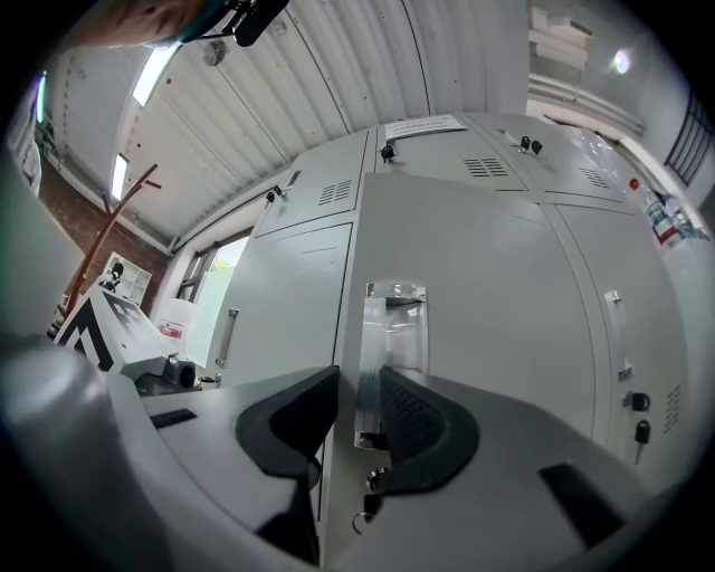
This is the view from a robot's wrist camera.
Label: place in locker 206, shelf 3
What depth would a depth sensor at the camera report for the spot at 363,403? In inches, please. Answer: 3.9 inches
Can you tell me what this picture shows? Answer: A fisheye view shows a two-fingered gripper with black tips at the handle of a grey metal cabinet door, with other doors, some with keys in their locks, under a ribbed white ceiling.
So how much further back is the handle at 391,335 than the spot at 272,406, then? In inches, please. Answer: 2.3 inches
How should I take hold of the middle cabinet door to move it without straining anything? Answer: Grip its handle and pull gently
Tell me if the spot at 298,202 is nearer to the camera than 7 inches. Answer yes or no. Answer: no
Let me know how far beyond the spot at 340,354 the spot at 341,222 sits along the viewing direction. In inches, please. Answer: 3.6 inches
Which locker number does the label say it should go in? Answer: Locker 206
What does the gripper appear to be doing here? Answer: Opening or closing a cabinet door
